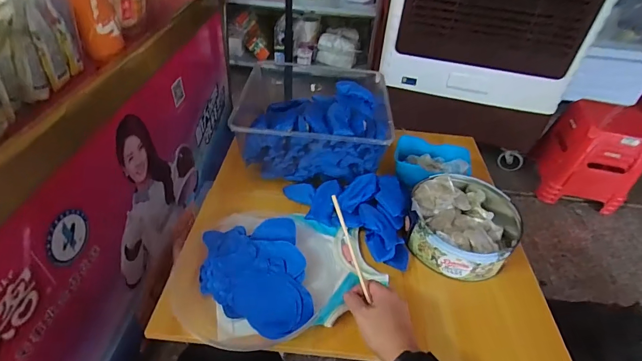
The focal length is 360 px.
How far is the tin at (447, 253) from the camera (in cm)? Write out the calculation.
Edges: (410, 230), (521, 230)
Actual size ~ 20.3 cm
Size in pixels = 521 - 410 = 111 px
Distance = focal length * actual size / size in pixels = 360 * 20.3 / 111 = 65.8 cm
